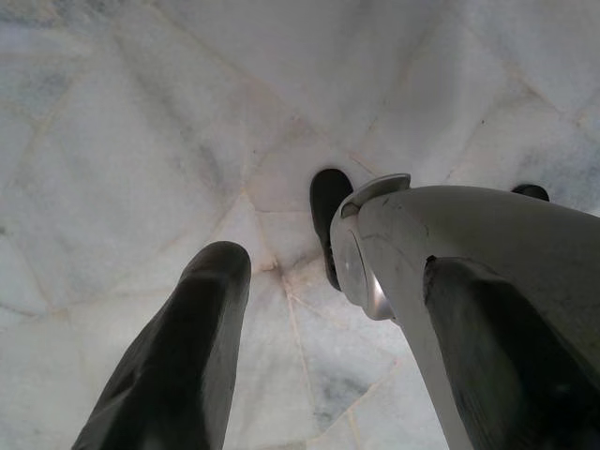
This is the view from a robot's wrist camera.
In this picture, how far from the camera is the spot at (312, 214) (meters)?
0.617 m
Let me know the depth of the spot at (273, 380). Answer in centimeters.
65.9 cm
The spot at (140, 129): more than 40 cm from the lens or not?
yes
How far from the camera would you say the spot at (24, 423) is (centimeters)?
66.8 cm
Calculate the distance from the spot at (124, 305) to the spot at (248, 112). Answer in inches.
15.0 in
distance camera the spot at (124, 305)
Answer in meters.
0.637 m
